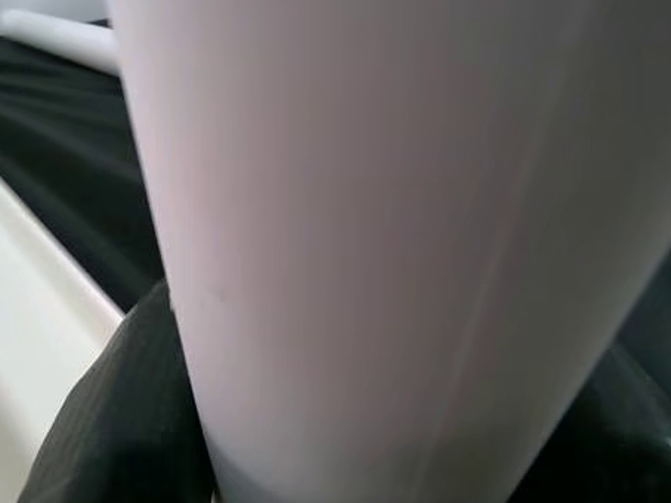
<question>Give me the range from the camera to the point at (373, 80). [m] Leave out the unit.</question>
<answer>0.043</answer>
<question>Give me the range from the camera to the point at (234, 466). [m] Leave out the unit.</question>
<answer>0.061</answer>
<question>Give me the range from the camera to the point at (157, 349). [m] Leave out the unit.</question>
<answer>0.064</answer>
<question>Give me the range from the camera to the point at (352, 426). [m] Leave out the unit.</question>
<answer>0.054</answer>
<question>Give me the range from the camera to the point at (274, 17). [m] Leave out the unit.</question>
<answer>0.042</answer>
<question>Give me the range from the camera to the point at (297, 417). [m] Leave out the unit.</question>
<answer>0.054</answer>
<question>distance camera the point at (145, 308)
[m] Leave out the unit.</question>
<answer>0.069</answer>
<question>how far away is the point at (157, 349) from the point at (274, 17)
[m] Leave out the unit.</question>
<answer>0.038</answer>
